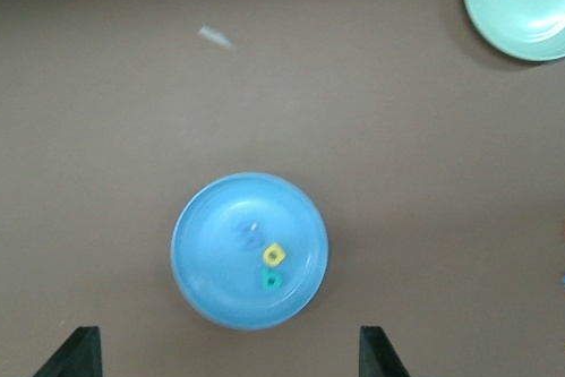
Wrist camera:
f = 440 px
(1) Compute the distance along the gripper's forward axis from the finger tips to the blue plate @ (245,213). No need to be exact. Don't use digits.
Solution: forty-one centimetres
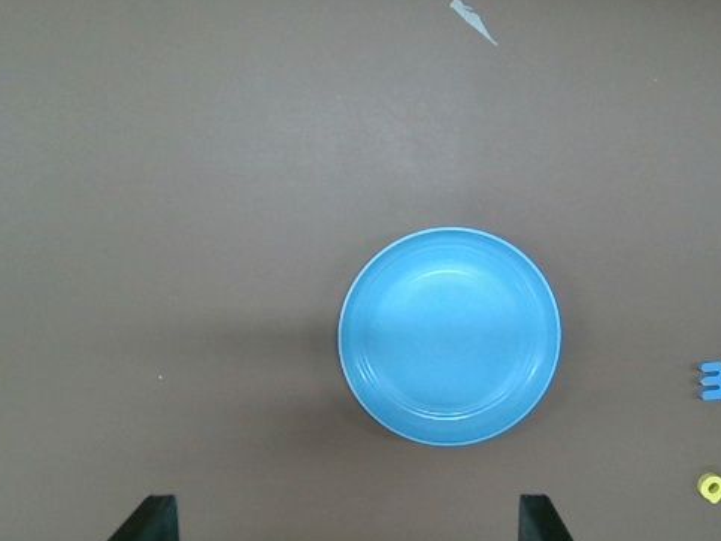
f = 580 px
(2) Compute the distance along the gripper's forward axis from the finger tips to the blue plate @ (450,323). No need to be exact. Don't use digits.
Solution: thirty-seven centimetres
